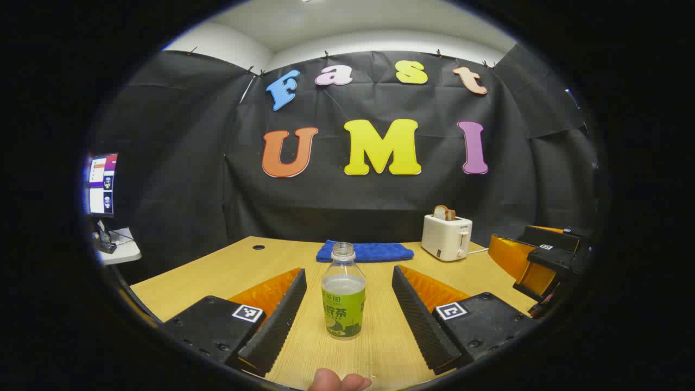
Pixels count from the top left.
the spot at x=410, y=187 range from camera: 73 cm
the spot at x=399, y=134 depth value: 73 cm
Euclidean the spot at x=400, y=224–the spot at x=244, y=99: 131 cm
